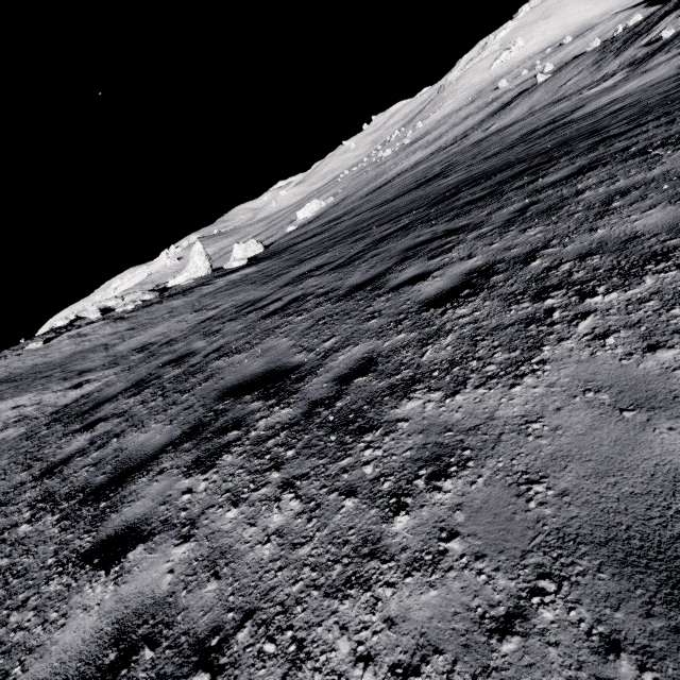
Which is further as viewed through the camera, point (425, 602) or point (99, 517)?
point (99, 517)

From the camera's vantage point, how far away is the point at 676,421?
4.80ft

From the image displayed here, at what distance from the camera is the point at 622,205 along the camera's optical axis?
3.58 meters

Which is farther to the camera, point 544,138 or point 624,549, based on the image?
point 544,138

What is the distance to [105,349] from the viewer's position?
12250 mm

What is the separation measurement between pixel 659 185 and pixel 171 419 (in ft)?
20.3

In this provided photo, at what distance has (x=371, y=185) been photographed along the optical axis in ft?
190

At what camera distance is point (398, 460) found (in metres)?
2.00

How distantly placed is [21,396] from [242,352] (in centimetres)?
848

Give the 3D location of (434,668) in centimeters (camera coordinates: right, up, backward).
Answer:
(32, -111, -115)

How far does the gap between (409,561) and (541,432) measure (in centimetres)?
90

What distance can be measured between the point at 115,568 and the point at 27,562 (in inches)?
54.3

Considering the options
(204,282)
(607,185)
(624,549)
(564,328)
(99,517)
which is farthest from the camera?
(204,282)

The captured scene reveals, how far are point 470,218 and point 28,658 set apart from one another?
24.0 ft

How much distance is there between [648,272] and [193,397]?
4.91 m

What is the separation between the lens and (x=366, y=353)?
3393 millimetres

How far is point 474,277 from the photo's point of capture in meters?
3.74

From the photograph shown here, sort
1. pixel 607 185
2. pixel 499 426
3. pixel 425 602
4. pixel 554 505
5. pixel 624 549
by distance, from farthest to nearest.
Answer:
pixel 607 185, pixel 499 426, pixel 554 505, pixel 425 602, pixel 624 549

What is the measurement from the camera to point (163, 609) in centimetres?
187

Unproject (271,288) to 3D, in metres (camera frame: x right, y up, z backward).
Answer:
(-1.95, 1.47, -9.68)

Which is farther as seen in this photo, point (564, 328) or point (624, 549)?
point (564, 328)

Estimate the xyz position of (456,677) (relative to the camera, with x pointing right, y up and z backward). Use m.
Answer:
(0.38, -1.10, -1.11)

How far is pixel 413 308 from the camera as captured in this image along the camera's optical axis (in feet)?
12.4
